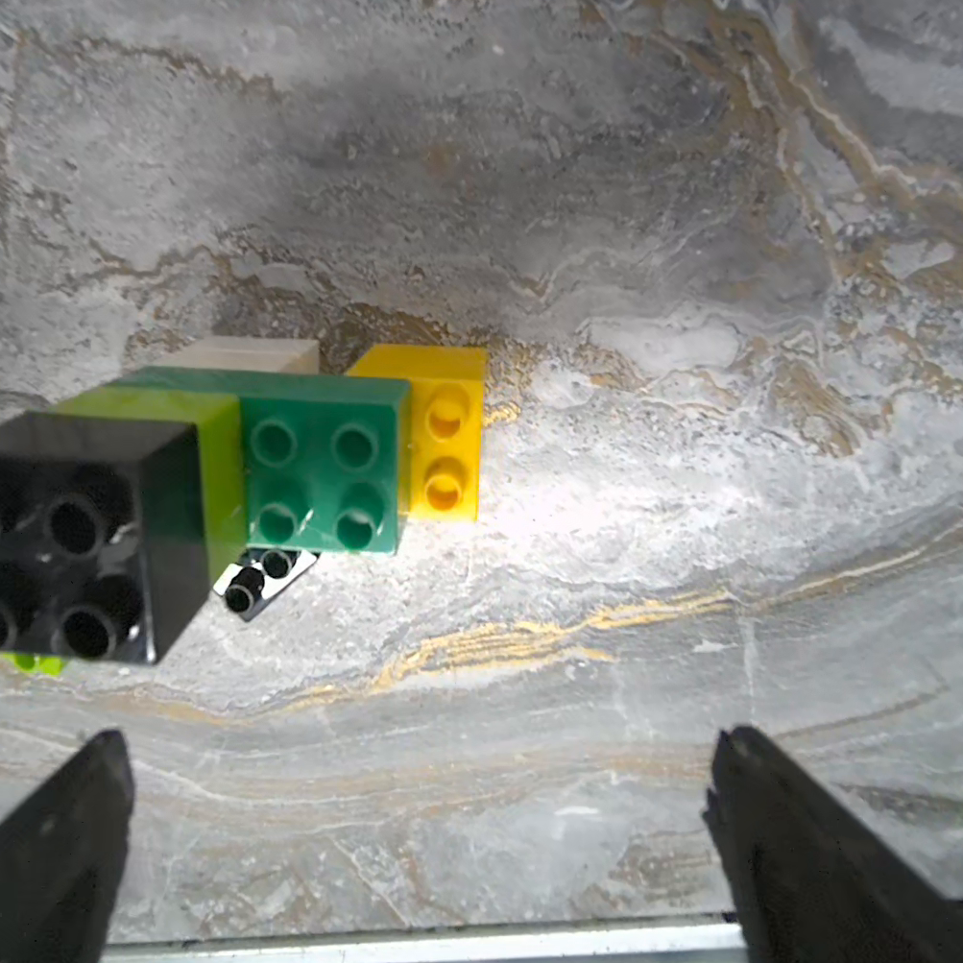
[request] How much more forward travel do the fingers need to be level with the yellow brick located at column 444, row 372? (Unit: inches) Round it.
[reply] 3 inches
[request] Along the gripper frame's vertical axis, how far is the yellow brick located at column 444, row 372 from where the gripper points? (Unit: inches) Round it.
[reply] 1 inch up
